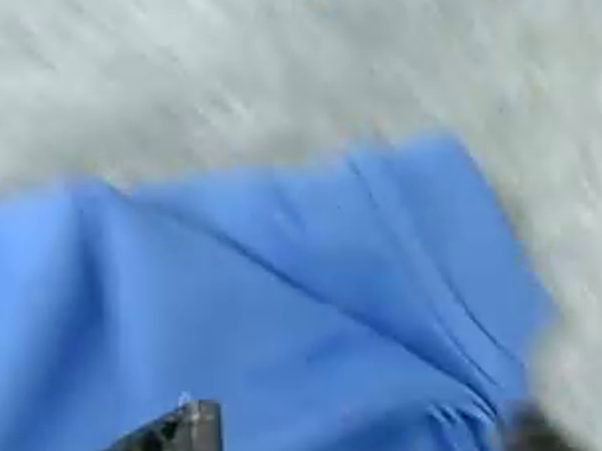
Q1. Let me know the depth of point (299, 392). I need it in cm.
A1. 21.1

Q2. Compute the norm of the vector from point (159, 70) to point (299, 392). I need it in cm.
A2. 8.2

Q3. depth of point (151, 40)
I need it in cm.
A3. 21.2

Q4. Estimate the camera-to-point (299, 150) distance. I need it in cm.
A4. 21.9

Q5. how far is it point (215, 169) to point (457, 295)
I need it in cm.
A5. 6.5

